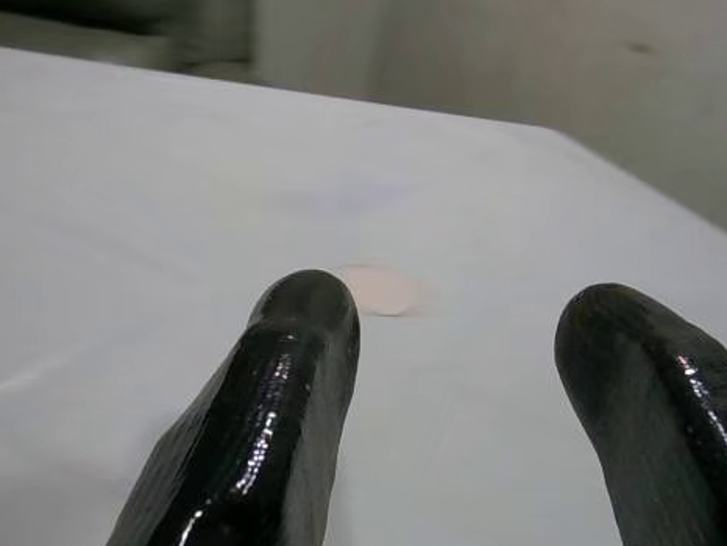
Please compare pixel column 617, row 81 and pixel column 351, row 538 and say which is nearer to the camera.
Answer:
Pixel column 351, row 538
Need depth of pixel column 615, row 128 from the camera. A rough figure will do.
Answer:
About 92 centimetres
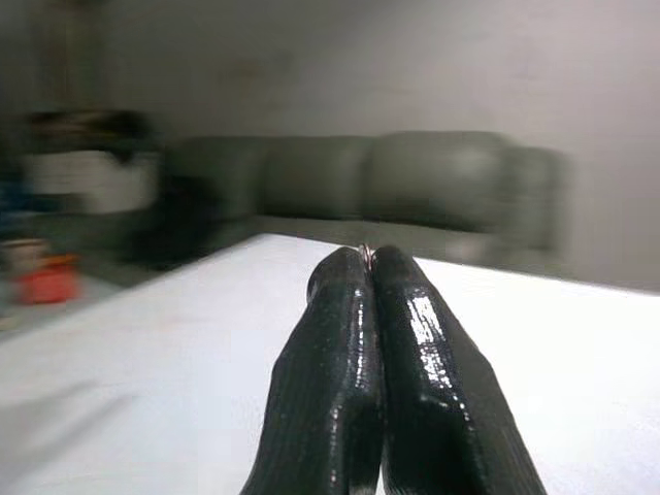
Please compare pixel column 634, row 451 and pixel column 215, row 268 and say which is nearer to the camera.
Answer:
Pixel column 634, row 451
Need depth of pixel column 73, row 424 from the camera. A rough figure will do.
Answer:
About 33 centimetres
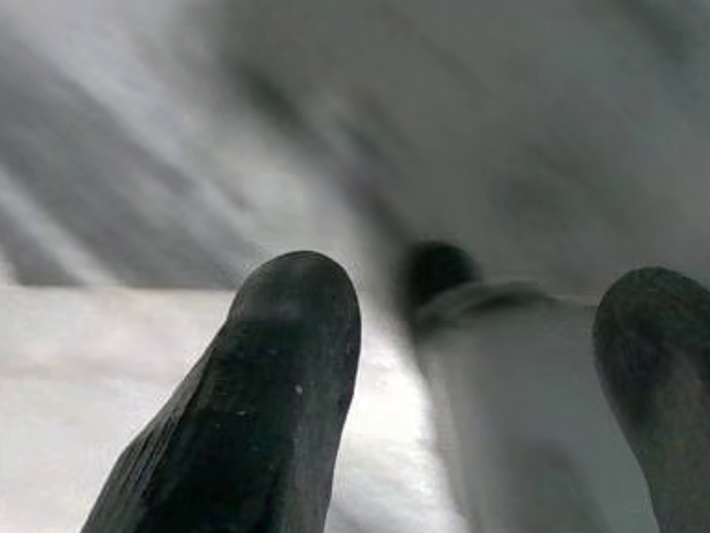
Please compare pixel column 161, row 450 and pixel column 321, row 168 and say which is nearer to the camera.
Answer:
Pixel column 161, row 450
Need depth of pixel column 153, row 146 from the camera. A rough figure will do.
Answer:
About 65 centimetres
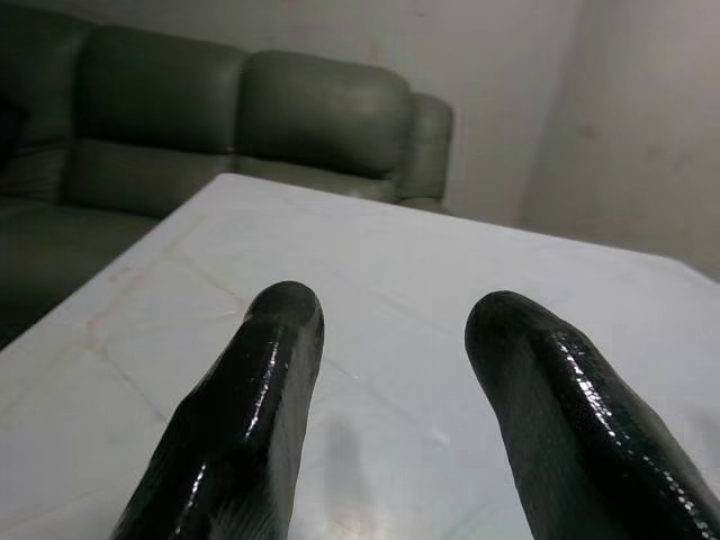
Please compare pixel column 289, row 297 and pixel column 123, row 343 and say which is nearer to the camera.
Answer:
Pixel column 289, row 297
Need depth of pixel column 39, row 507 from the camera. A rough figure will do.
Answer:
About 19 centimetres
